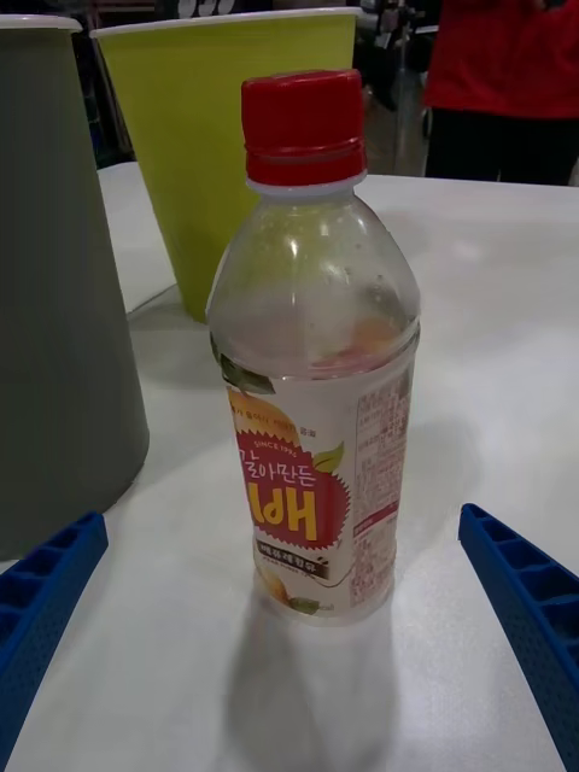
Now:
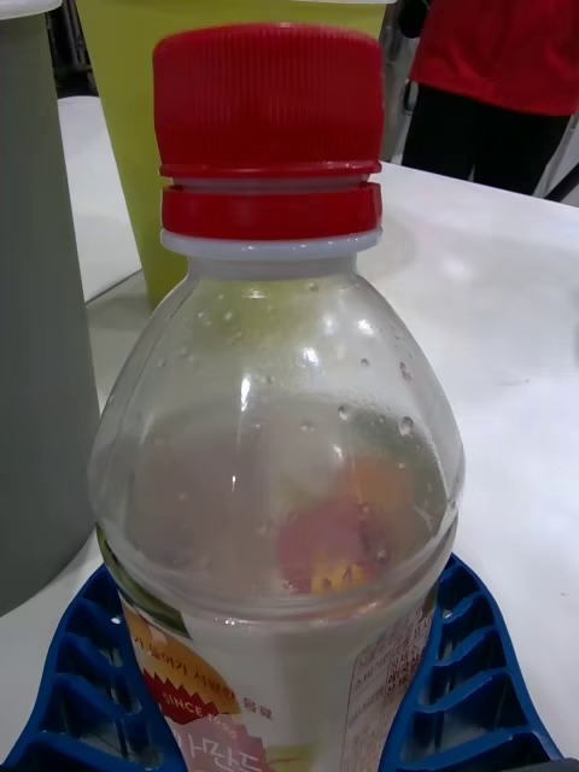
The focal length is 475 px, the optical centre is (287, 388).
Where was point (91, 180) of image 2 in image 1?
[131, 223]
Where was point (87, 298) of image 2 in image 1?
[127, 311]
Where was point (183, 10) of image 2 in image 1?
[177, 44]
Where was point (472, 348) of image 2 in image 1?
[481, 314]
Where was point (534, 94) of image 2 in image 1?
[547, 98]
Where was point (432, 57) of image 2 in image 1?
[441, 82]
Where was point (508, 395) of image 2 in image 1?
[517, 348]
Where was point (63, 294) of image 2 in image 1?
[87, 250]
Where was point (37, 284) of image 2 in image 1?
[65, 235]
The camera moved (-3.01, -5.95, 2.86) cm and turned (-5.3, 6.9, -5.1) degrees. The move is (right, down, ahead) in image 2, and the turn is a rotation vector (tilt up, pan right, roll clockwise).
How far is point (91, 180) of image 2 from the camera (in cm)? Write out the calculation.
In image 1: (131, 223)
Lens distortion: small
Without the rotation = (131, 223) rotated by (5.3, -6.9, 5.1) degrees = (76, 145)
Disparity in y = 145 - 180 = -35 px
Pixels from centre = 145 - 388 = -243 px
Depth = (focal length · move down - pixels from centre · move ahead) / disparity = (475 · (-5.95) - (-243) · 2.86) / (-35) = (-2826.25 - (-694.98)) / (-35) = -2131.27 / (-35) = 60.9 cm
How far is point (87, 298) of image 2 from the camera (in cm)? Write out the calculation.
In image 1: (127, 311)
Lens distortion: small
Without the rotation = (127, 311) rotated by (5.3, -6.9, 5.1) degrees = (66, 242)
Disparity in y = 242 - 298 = -56 px
Pixels from centre = 242 - 388 = -146 px
Depth = (focal length · move down - pixels from centre · move ahead) / disparity = (475 · (-5.95) - (-146) · 2.86) / (-56) = (-2826.25 - (-417.56)) / (-56) = -2408.69 / (-56) = 43.0 cm
